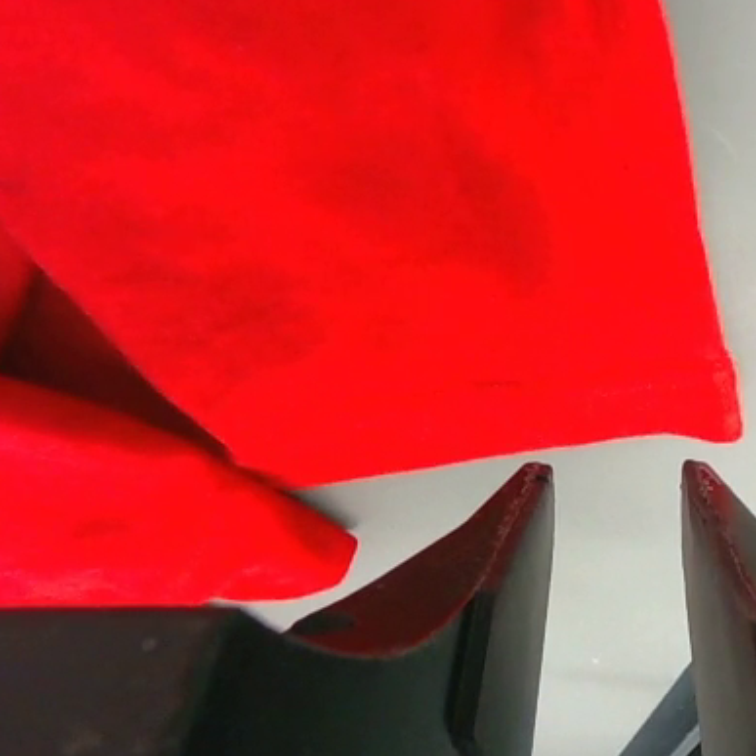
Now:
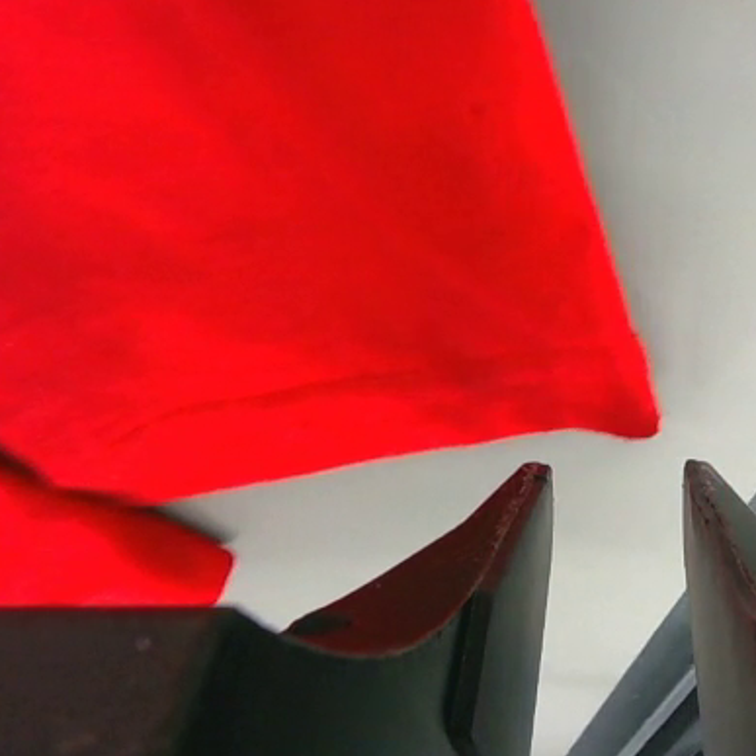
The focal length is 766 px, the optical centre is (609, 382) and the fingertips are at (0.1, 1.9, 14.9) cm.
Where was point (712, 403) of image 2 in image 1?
out of view
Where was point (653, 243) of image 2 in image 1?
[746, 273]
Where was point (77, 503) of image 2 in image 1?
[249, 480]
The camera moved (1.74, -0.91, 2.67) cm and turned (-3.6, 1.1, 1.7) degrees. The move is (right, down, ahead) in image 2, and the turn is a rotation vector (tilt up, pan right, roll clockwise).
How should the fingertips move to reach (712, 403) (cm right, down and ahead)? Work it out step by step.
In image 1: out of view, so can't triangulate
Estimated depth ≈ 16.5 cm
Right of the camera = (x - centre x) · depth / focal length = (712 - 609) · 16.5 / 766 = 2.2 cm
Down from the camera = (y - centre y) · depth / focal length = (403 - 382) · 16.5 / 766 = 0.5 cm
Offset = (right, down, depth) - fingertips = (2.2, 0.5, 16.5) - (0.1, 1.9, 14.9) = (2.1, -1.4, 1.6) cm
Would the fingertips close on that exact spot? no
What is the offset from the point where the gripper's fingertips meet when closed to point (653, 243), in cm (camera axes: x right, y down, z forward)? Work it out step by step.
In image 1: (746, 273)
Lens distortion: small
Without the rotation = (746, 273) rotated by (3.6, -1.1, -1.7) degrees = (728, 220)
Parallax in x = 728 - 653 = 75 px
Pixels from centre = 728 - 609 = 119 px
Depth = (focal length · move right - pixels from centre · move ahead) / parallax = (766 · 1.74 - 119 · 2.67) / 75 = (1332.84 - 317.73) / 75 = 1015.11 / 75 = 13.5 cm
Right of the camera = (x - centre x) · depth / focal length = (653 - 609) · 13.5 / 766 = 0.8 cm
Down from the camera = (y - centre y) · depth / focal length = (243 - 382) · 13.5 / 766 = -2.4 cm
Offset = (right, down, depth) - fingertips = (0.8, -2.4, 13.5) - (0.1, 1.9, 14.9) = (0.7, -4.3, -1.4) cm
Would the fingertips close on that exact spot? no
